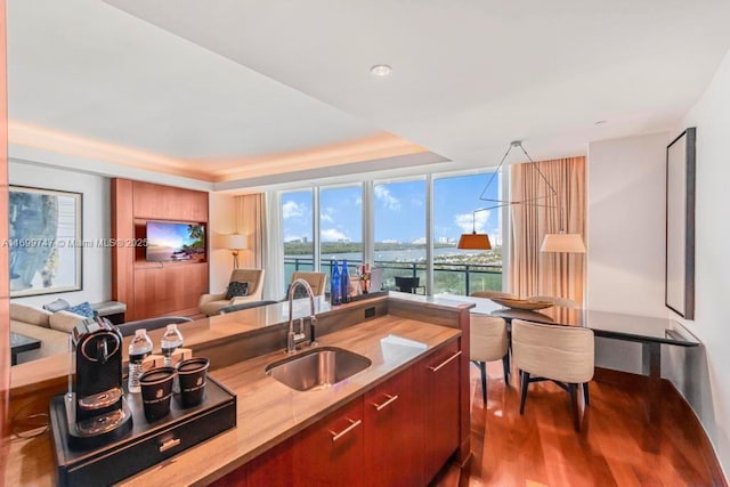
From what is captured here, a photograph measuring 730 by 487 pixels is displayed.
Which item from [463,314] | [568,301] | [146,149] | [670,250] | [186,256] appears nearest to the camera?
[463,314]

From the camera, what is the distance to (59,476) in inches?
28.4

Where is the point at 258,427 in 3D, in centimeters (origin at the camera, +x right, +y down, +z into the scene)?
(-33, 57, 104)

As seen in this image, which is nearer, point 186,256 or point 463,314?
point 463,314

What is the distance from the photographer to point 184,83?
285 centimetres

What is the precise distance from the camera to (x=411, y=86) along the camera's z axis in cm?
211

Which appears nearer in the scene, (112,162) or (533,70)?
(533,70)

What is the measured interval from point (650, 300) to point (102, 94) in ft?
17.8

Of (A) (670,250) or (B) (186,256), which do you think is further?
(B) (186,256)

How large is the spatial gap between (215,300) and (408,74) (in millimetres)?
5158

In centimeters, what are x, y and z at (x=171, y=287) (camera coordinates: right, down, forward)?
(-347, 80, 598)

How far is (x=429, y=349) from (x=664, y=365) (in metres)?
2.89

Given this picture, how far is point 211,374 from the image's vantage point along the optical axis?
1449 millimetres

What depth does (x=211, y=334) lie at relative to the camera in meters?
1.54

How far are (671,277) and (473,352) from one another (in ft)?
6.18

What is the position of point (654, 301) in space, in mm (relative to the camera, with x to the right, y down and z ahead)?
(2727, 549, 3141)

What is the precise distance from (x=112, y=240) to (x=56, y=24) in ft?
13.1

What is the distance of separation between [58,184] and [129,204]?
2.84 feet

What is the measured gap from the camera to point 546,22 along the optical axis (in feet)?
4.83

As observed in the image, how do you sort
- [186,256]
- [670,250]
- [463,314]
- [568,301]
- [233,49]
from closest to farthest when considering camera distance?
[233,49]
[463,314]
[670,250]
[568,301]
[186,256]

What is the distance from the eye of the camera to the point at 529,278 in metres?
4.35

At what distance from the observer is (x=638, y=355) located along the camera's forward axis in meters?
3.29

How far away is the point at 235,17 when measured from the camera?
143 centimetres
